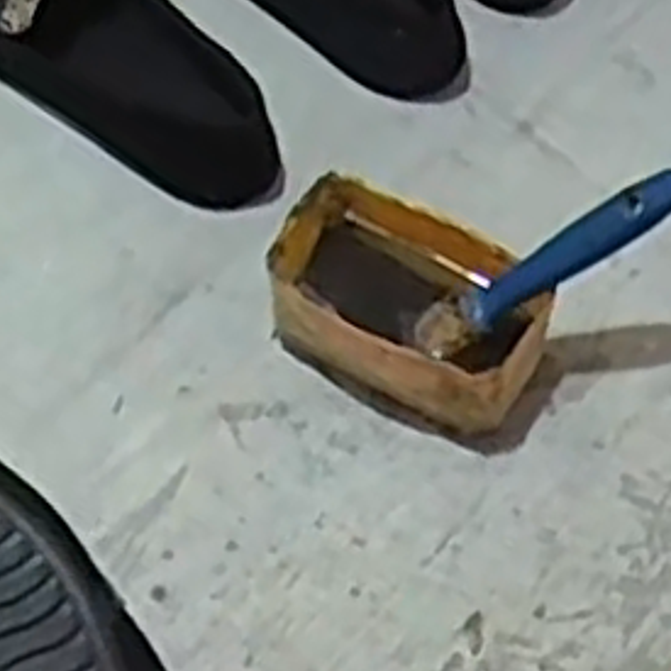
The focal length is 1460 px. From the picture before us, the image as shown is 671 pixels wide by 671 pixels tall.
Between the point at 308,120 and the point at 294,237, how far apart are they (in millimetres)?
118

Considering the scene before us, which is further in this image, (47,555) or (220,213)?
(220,213)

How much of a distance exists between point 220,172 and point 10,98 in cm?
12.0

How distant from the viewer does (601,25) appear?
0.80 metres

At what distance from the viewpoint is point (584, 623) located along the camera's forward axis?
0.66 m

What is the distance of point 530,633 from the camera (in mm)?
652

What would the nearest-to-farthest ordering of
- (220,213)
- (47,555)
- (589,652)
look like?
1. (47,555)
2. (589,652)
3. (220,213)

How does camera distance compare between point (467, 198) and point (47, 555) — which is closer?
point (47, 555)

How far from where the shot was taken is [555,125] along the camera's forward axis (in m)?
0.78

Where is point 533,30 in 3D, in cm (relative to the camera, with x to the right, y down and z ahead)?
(10.8, -16.5, 80.5)

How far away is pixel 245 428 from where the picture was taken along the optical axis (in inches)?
27.73

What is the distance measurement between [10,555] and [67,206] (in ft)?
1.11

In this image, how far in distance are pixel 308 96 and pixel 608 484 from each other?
26.4 centimetres

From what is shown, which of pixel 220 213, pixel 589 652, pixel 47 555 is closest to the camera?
pixel 47 555

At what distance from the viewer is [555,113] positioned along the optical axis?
2.565 feet

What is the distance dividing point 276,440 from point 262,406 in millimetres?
19

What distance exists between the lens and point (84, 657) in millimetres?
439

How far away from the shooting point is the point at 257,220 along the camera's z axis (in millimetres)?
745

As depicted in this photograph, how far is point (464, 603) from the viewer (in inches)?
25.97

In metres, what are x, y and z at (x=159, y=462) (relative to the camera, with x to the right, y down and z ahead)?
(-0.084, 0.061, 0.701)

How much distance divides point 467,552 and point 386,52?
0.897ft

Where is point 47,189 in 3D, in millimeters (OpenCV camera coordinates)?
(-146, -74, 760)
